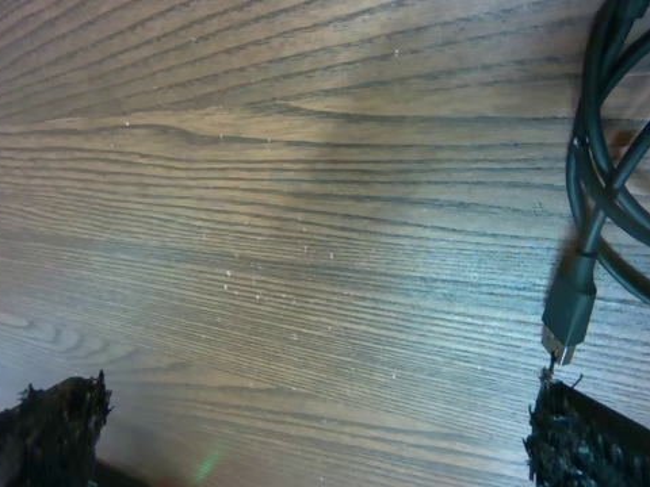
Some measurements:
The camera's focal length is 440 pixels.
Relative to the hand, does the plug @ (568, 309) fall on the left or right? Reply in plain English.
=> It's right for the plug @ (568, 309).
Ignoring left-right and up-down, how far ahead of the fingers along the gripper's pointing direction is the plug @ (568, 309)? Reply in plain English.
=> That'd be 5.4 cm.
